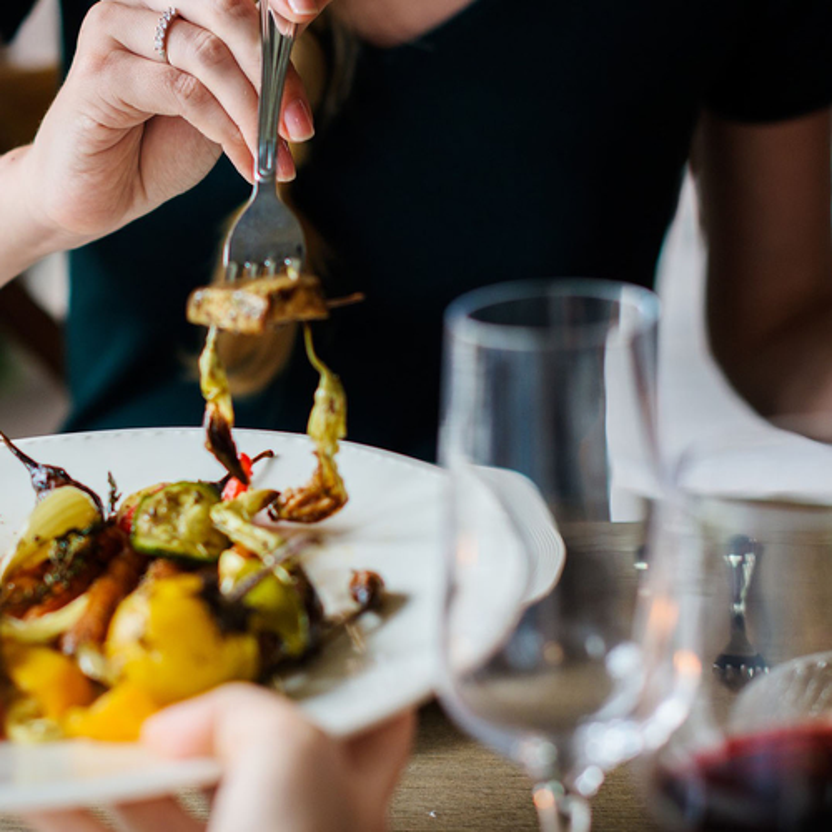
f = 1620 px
In the comparison between the green pepper at pixel x=270, y=601 and the roasted vegetable at pixel x=326, y=448, the closer to the camera is the green pepper.
From the lens, the food on fork at pixel x=258, y=303 is about 48.5 centimetres away.
Looking through the camera, the silver ring at pixel x=163, y=32 is about 58.8 centimetres away.
